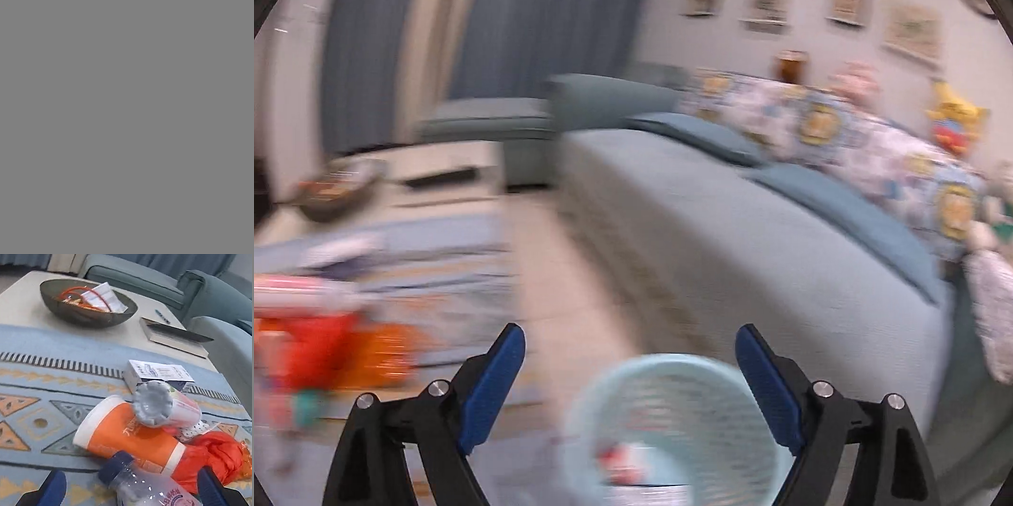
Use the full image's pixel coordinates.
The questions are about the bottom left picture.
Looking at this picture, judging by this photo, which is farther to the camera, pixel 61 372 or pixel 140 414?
pixel 61 372

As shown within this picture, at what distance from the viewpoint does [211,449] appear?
27.4 centimetres

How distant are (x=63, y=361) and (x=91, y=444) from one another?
20.3 centimetres

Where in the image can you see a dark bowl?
(88,302)

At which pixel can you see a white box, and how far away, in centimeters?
(157,373), 40.7 centimeters

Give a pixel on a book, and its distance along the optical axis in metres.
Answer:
(175,336), 0.669 metres

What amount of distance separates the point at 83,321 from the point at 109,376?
17.7cm

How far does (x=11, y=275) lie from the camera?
80.42 inches

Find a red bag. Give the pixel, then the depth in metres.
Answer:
(216, 457), 0.254 metres

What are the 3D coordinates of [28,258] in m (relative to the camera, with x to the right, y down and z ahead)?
(-1.027, -1.331, 1.869)

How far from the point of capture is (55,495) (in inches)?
3.55

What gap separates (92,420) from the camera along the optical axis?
245 mm

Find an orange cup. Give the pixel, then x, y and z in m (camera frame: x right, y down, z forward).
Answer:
[128,439], at (0.003, 0.066, 0.234)

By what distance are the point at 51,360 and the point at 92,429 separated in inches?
7.61

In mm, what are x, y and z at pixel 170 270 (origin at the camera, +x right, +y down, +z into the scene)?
(500, -1304, 2278)

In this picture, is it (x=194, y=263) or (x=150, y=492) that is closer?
(x=150, y=492)

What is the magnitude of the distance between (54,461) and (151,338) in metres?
0.465

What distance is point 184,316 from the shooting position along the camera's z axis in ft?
4.919

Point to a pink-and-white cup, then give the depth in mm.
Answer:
[163, 404], 215 mm

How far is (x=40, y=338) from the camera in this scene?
16.77 inches

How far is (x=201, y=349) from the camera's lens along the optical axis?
26.96 inches

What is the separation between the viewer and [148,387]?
22.8 centimetres

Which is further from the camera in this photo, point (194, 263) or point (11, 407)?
point (194, 263)
